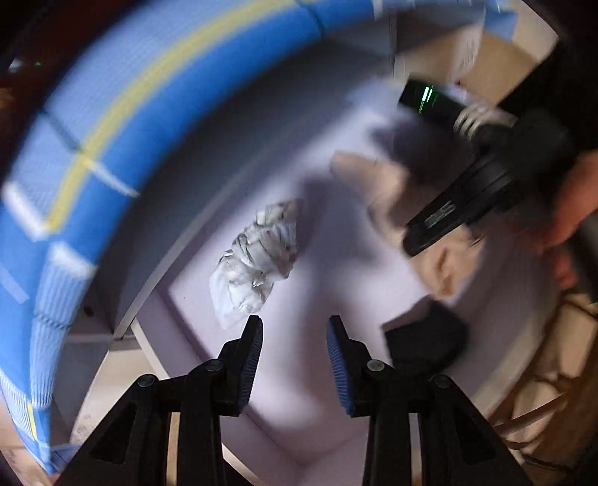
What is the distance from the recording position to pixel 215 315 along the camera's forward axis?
0.288 m

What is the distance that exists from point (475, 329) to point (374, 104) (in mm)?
317

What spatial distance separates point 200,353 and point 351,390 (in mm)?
276

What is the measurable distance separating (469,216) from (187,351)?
0.332 metres

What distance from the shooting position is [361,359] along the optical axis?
0.082 meters

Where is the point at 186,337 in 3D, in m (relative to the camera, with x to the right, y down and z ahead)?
(-0.155, 0.111, 0.289)

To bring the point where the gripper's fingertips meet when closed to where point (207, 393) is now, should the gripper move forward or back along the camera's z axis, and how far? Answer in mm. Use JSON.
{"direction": "back", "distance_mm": 71}

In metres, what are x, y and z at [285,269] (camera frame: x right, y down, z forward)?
(-0.011, 0.010, 0.253)

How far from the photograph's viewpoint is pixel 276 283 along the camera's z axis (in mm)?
280

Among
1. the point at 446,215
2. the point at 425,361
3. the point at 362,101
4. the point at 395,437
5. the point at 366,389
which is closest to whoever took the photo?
the point at 395,437

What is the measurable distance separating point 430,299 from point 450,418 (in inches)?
8.66

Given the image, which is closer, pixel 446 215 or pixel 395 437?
pixel 395 437

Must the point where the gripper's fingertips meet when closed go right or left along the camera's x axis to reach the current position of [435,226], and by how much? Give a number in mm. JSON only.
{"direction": "right", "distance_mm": 90}

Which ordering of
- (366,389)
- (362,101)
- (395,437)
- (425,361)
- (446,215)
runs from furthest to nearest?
(362,101)
(425,361)
(446,215)
(366,389)
(395,437)

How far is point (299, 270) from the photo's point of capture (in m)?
0.276

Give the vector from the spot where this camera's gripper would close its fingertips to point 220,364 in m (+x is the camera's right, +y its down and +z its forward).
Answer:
(-0.027, 0.003, -0.056)

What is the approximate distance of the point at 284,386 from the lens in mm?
251

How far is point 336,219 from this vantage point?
10.96 inches

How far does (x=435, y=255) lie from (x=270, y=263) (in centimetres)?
17.5

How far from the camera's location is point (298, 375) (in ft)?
0.825

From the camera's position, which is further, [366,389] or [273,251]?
[273,251]

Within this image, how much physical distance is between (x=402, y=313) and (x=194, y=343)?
0.275 meters

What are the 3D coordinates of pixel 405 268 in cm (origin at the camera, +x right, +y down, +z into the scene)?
(12.9, 1.0, 24.8)

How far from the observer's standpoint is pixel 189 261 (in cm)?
31.6

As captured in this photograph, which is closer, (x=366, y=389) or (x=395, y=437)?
(x=395, y=437)

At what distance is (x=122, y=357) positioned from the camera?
0.701 ft

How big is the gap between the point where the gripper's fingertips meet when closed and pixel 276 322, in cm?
14.7
